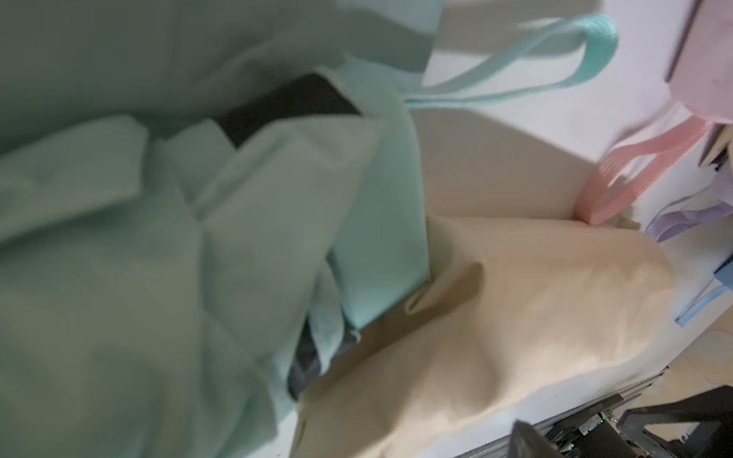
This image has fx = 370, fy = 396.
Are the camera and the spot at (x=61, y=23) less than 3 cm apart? no
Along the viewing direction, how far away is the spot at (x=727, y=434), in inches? about 9 in
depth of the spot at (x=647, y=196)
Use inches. about 7 in
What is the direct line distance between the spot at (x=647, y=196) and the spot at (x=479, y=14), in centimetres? about 16 cm
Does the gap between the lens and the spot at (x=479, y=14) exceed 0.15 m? no
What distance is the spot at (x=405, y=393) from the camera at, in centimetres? about 8 cm
